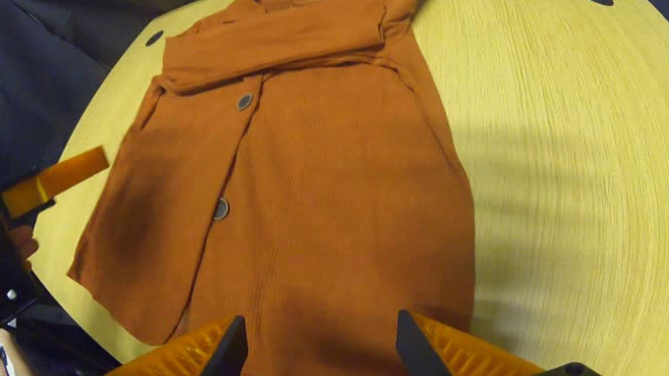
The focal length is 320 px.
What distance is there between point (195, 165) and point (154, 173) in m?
0.079

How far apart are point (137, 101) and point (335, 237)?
469 mm

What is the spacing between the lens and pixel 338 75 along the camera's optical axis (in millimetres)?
308

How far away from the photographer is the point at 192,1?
1.958 feet

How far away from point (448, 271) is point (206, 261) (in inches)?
8.05

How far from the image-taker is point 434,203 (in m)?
0.219

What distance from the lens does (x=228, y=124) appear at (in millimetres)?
321

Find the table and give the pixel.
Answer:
(594,174)

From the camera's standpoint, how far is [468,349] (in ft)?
0.335

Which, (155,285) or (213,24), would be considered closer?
(155,285)

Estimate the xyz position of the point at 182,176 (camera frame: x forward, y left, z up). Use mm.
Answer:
(320, 168, 15)

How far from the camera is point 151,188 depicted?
335 millimetres

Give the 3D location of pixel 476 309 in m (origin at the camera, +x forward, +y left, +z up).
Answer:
(0.181, -0.096, -0.091)

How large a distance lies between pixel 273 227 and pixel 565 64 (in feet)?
1.082

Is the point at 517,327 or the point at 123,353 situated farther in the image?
the point at 123,353

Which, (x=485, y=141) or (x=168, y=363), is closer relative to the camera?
(x=168, y=363)

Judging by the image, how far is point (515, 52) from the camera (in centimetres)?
25.0

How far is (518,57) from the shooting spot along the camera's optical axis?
246 millimetres
